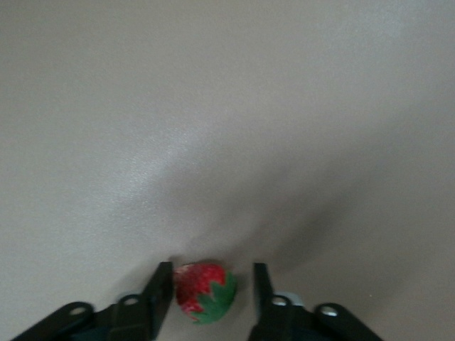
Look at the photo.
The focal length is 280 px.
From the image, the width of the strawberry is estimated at 3.2 cm.
